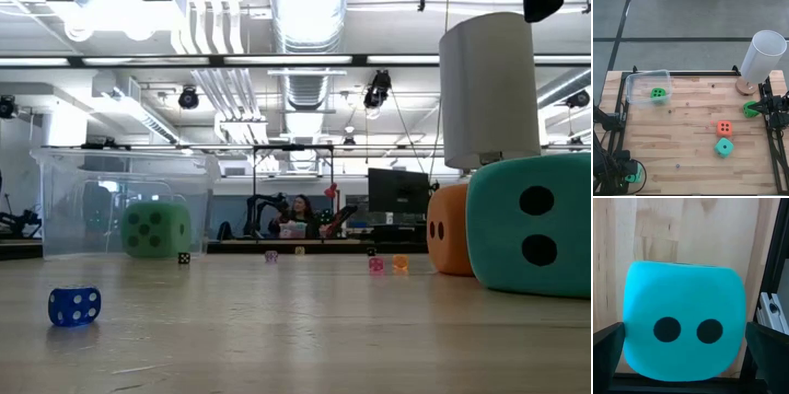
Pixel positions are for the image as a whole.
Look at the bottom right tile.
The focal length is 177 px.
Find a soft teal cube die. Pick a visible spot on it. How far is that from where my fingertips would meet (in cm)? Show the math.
Where the fingertips would meet: pixel (686, 328), depth: about 11.0 cm
Soft teal cube die: pixel (682, 296), depth: about 10.1 cm
Forward = object depth - fingertip depth = 10.1 - 11.0 = -0.9 cm
Right of the fingertips: about -0.3 cm
Down from the fingertips: about -2.0 cm
Distance = sqrt(forward^2 + right^2 + down^2) = sqrt((-0.9)^2 + (-0.3)^2 + (-2.0)^2) = 2.2 cm
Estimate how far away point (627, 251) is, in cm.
16.9
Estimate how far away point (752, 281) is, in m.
0.189
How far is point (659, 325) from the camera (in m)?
0.103
